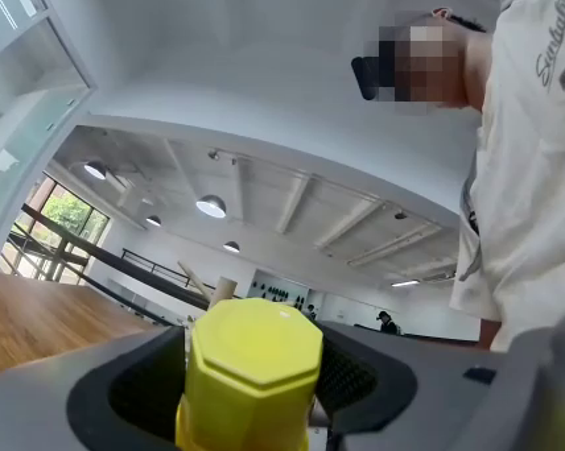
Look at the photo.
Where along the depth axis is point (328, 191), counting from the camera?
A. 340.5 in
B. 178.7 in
B.
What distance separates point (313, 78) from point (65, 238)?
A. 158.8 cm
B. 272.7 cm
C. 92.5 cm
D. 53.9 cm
B.
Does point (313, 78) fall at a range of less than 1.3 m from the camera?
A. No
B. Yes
A.
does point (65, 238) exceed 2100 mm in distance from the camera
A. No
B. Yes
A.
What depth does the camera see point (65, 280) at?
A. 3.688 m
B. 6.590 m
A.
